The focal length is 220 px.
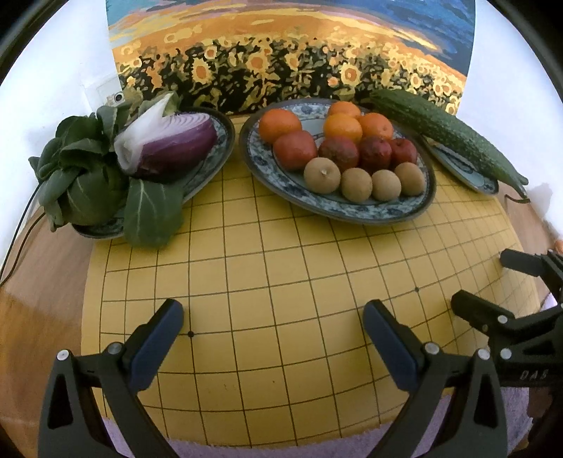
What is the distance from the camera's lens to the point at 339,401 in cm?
8.6

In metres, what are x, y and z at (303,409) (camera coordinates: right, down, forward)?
(0.016, 0.087, 0.085)

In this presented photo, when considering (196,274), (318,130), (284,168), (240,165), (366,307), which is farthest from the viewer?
(318,130)

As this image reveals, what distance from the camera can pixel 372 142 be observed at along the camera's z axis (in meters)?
0.139

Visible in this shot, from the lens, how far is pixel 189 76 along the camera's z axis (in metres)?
0.175

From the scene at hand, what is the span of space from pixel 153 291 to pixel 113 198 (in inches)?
2.54

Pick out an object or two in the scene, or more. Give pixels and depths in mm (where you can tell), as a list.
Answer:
- yellow grid board [264, 264]: 127 mm
- long cucumber [447, 132]
- cut red onion [169, 144]: 111 mm
- blue-patterned oval plate [338, 211]: 127 mm
- sunflower painting [282, 53]

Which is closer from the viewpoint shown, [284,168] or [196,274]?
[196,274]

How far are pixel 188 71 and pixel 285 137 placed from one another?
154mm

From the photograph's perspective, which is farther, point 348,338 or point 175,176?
point 175,176

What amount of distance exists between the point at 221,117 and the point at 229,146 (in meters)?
0.053

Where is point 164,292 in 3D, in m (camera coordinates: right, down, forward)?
(-0.065, 0.032, 0.117)

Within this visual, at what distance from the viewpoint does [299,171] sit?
15.3 centimetres

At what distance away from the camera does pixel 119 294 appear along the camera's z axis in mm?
115

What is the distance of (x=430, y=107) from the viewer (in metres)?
0.161

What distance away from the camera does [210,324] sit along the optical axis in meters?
0.109

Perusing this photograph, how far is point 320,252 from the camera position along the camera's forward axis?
0.131 m
